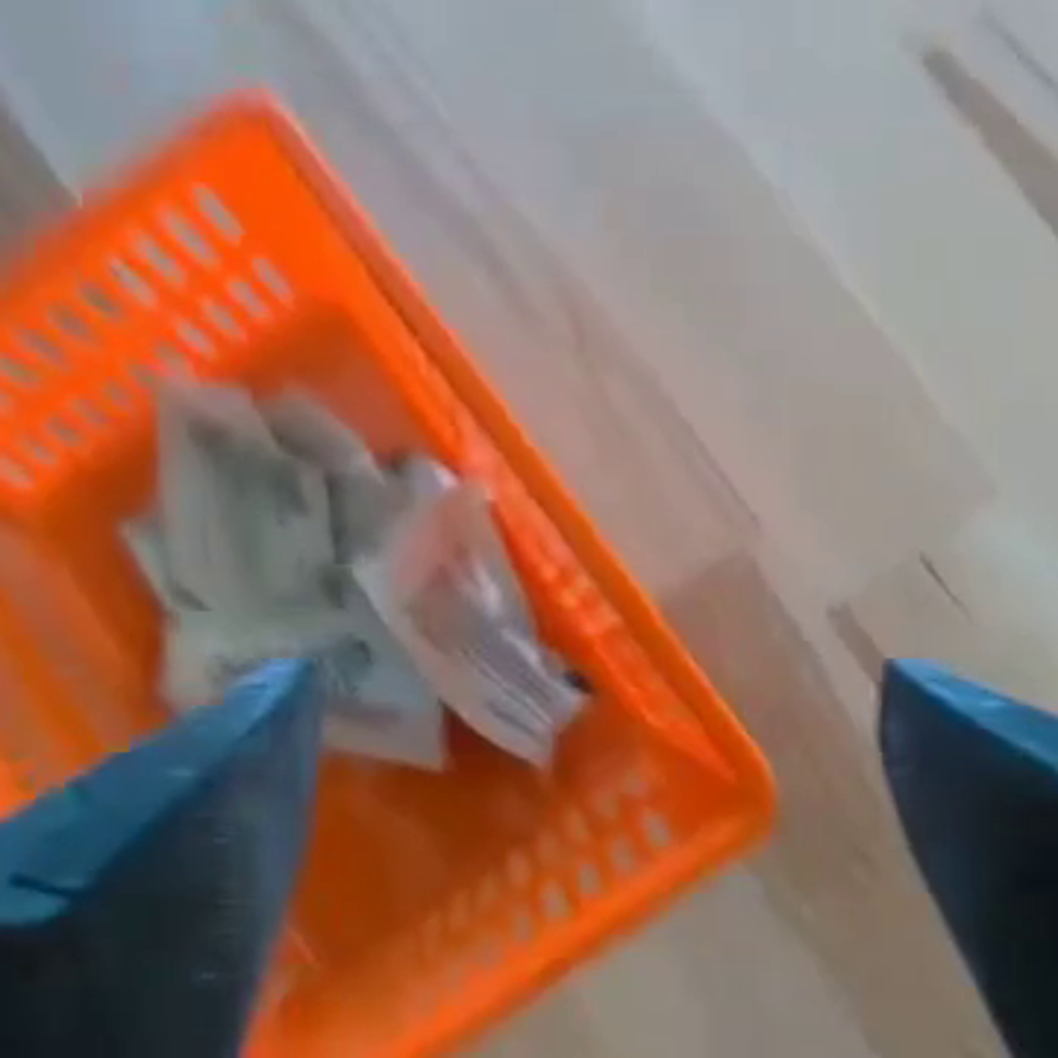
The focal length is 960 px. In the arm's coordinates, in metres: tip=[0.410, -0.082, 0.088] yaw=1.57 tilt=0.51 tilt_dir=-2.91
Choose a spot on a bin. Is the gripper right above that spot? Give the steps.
Bin: at (10, 474)
Going straight down, the gripper lands at: (625, 681)
Offset right in the picture ≈ -0.131 m
Offset up in the picture ≈ 0.043 m
Picture right, in the arm's axes = (cos(yaw), sin(yaw)) = (cos(1.57), sin(1.57)) = (0.001, 1.000)
Picture up, in the arm's axes = (-sin(yaw), cos(yaw)) = (-1.000, 0.001)
Move = offset right · picture right + offset up · picture up = -0.131 · (0.001, 1.000) + 0.043 · (-1.000, 0.001) = (-0.043, -0.131) m
Goal = tip + move = (0.410, -0.082) + (-0.043, -0.131) = (0.367, -0.213) m
Distance to move = √((-0.043)² + (-0.131)²) = 0.138 m
Lined up (within 0.02 m)? 0.138 ≥ 0.02, so no
